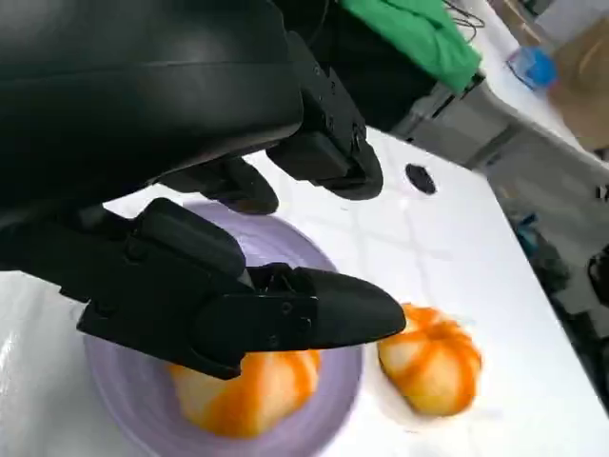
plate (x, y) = <125, 376>
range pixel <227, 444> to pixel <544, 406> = 35 centimeters
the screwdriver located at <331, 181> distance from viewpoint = not in frame
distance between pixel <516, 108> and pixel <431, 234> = 49 centimeters
